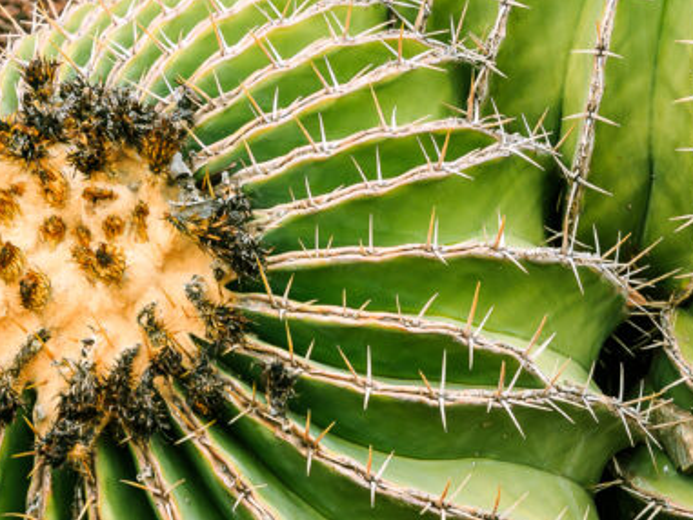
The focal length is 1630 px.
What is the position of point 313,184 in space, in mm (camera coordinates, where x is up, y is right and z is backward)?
(110, -46, -2401)

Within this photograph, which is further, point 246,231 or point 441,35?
point 441,35

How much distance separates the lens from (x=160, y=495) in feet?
7.36

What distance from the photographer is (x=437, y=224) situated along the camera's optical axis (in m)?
2.42

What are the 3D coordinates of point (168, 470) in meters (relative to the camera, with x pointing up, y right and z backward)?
(-0.29, -0.24, -2.26)

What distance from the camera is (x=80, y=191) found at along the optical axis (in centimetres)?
234

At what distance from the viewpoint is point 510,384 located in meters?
2.37

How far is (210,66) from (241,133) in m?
0.15

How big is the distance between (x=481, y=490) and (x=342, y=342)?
297 mm

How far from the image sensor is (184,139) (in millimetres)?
2370

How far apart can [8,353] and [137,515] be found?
11.3 inches

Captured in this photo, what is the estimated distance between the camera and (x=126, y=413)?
2250 millimetres

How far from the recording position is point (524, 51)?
265 centimetres

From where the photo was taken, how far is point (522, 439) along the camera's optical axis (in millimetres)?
2411

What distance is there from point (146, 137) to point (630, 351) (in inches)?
35.1

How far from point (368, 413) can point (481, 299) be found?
0.26 metres

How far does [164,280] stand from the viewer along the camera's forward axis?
2320mm

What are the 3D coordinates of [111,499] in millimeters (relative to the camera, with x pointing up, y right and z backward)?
(-324, -314, -2260)

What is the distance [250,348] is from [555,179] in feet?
2.12
